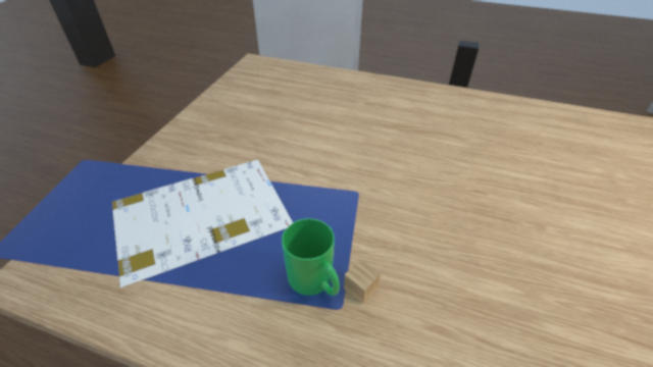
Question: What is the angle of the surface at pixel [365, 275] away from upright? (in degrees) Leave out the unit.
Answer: 90

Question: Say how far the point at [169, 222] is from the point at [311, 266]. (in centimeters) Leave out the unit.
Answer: 31.8

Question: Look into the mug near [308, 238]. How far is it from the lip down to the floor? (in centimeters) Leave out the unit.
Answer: 9.4

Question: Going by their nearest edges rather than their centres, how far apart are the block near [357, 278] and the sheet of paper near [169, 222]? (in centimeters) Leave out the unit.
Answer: 15.3

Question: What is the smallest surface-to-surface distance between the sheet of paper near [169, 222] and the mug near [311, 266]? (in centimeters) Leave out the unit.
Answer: 7.5

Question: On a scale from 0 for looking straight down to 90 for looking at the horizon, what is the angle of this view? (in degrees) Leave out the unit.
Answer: 47

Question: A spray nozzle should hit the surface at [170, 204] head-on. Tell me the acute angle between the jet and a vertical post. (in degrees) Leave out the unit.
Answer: 0

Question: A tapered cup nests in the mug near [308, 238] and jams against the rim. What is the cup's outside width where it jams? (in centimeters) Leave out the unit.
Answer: 7.3

